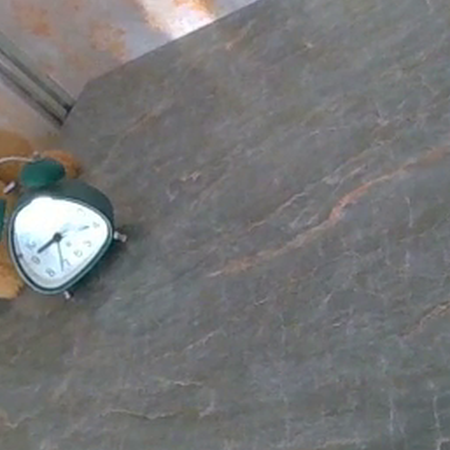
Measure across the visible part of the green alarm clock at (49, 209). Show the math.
True span ≈ 7.8 cm
Endpoints: (9, 252), (78, 180)
Span in the image = sqrt((78 - 9)^2 + (252 - 180)^2) = 100 px
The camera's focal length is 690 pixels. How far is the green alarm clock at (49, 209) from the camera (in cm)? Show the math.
Depth = focal length * true span / span in the image = 690 * 7.8 / 100 = 53.8 cm
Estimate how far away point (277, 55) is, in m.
0.564
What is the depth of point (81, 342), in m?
0.522
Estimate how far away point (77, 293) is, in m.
0.566
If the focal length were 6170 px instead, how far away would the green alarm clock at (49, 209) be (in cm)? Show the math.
Depth = focal length * true span / span in the image = 6170 * 7.8 / 100 = 481.3 cm
